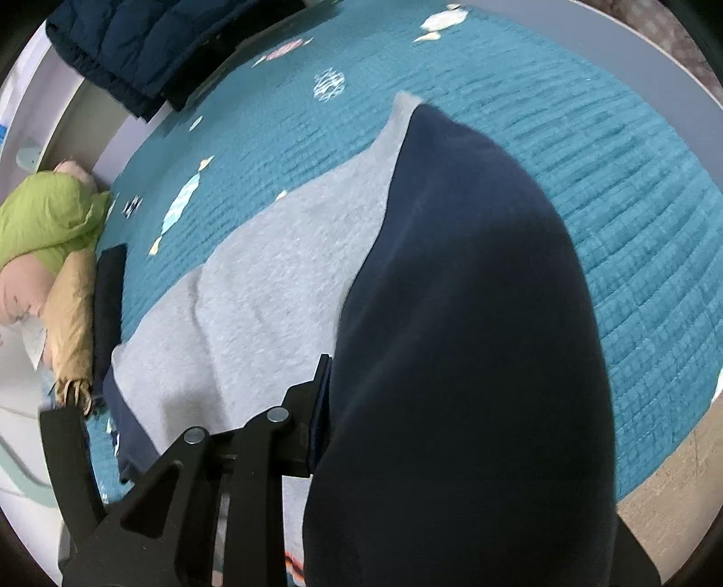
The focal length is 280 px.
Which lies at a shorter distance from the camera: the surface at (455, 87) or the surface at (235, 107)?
The surface at (455, 87).
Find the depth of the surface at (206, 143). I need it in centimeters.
47.0 cm.
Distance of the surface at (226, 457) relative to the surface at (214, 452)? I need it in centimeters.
0.5 cm.
